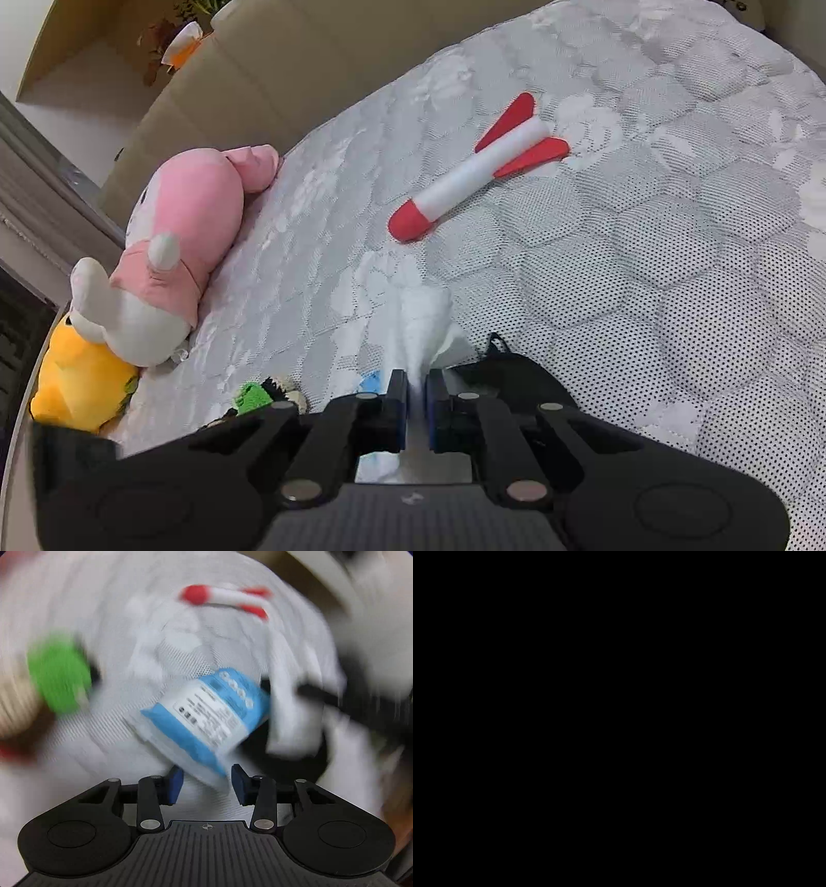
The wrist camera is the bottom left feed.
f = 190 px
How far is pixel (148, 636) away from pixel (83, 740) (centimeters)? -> 14.2 centimeters
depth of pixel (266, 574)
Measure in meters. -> 0.520 meters
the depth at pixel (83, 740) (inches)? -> 5.8 inches
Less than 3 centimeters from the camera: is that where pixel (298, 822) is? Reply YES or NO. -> NO
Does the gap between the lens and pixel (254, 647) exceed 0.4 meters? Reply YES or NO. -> NO
